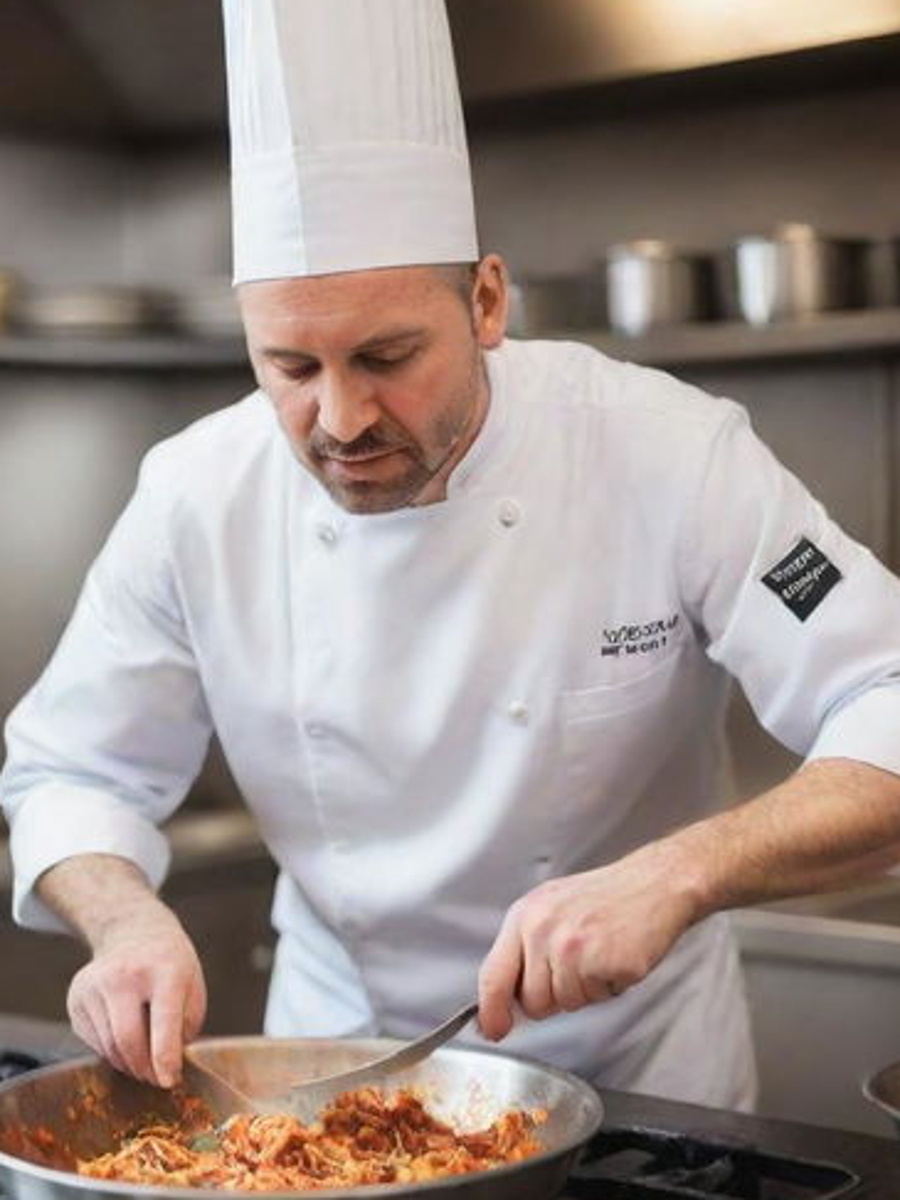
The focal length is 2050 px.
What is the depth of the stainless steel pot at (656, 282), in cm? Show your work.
Opposite edges: (603, 281), (709, 281)
Real span ≈ 18.5 cm
Span in pixels = 709 - 603 = 106 px
Distance from the camera = focal length × real span / span in pixels = 2050 × 18.5 / 106 = 357.8 cm
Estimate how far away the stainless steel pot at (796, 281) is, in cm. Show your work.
Opposite edges: (725, 284), (867, 260)
Real span ≈ 24.4 cm
Span in pixels = √((867 - 725)² + (284 - 260)²) = 144 px
Distance from the camera = focal length × real span / span in pixels = 2050 × 24.4 / 144 = 347.4 cm
